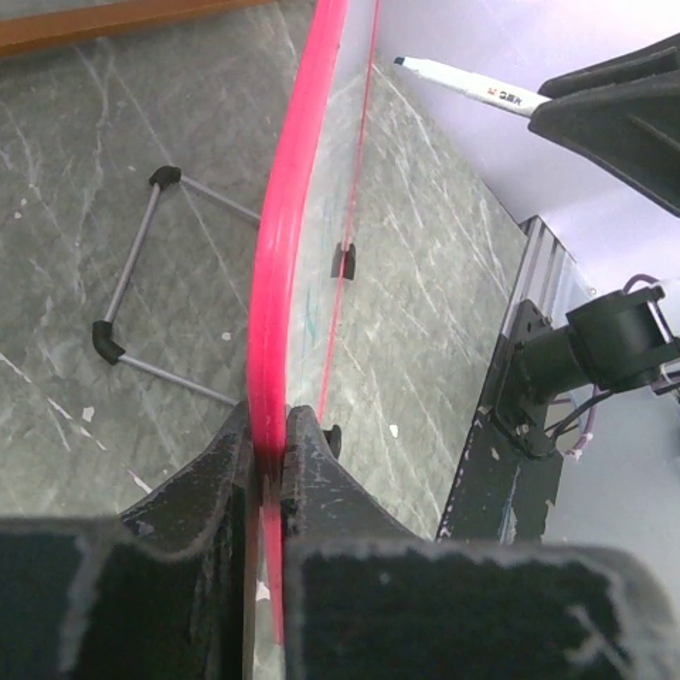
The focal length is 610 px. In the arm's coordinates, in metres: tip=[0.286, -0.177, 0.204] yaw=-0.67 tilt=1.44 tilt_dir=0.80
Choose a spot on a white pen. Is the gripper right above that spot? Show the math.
White pen: at (493, 92)
Where the gripper would land: (28, 544)
Gap right in the image ≈ 0.086 m
Gap up in the image ≈ 0.162 m
Image right, in the arm's axes = (cos(yaw), sin(yaw)) = (cos(-0.67), sin(-0.67)) = (0.784, -0.621)
Image up, in the arm's axes = (-sin(yaw), cos(yaw)) = (0.621, 0.784)
Move = gap right × image right + gap up × image up = 0.086 × (0.784, -0.621) + 0.162 × (0.621, 0.784) = (0.168, 0.074) m
New position = tip + move = (0.286, -0.177) + (0.168, 0.074) = (0.454, -0.103) m
Length of the move = √(0.168² + 0.074²) = 0.184 m
Lined up (within 0.02 m)? 0.184 ≥ 0.02, so no
